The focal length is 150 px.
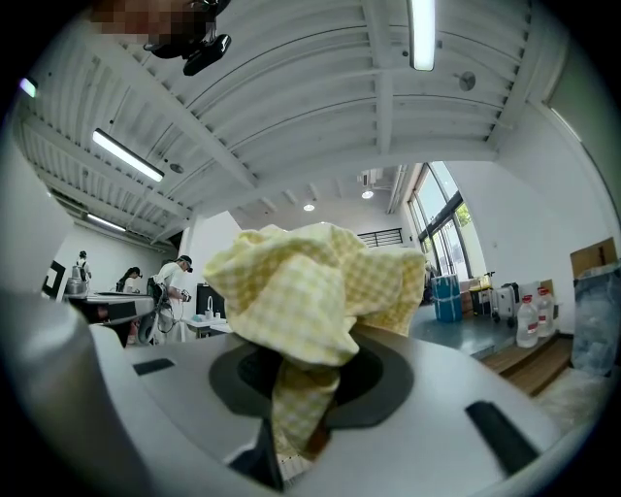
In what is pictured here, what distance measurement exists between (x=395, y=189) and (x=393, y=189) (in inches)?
3.42

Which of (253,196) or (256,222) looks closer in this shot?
(253,196)

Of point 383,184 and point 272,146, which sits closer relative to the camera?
point 272,146

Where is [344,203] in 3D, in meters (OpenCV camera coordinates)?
(1.661, -2.373, 7.547)

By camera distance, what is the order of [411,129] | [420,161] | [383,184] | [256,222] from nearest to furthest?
[411,129]
[420,161]
[383,184]
[256,222]

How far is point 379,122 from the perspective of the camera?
4.221ft

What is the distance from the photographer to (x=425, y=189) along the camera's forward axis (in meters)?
4.530

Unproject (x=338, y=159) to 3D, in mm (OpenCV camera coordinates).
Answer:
(329, -1191, 1794)

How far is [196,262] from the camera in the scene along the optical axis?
2425 mm

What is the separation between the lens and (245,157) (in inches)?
69.79

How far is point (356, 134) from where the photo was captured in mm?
1546

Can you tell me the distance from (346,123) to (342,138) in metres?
0.212

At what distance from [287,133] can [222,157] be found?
2.885 ft

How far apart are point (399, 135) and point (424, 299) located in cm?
582.6

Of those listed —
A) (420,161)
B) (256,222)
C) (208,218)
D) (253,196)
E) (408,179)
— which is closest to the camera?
(420,161)

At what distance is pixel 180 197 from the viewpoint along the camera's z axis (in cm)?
227.1

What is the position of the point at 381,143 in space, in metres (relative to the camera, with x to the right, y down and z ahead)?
(0.830, -1.278, 1.475)

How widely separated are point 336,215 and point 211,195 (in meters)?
6.132

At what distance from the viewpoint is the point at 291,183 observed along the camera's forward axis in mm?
2029

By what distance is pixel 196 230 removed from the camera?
8.134 ft

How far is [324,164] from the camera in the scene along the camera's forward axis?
1844mm

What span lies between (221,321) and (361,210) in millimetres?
7326

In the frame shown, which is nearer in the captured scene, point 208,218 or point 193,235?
point 193,235
